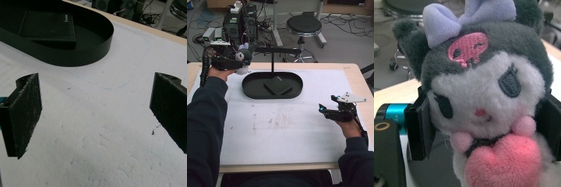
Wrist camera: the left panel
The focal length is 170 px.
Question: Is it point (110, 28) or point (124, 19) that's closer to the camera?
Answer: Point (110, 28)

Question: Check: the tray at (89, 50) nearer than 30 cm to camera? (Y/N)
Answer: Y

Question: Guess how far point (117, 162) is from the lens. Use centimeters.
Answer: 16.5 cm

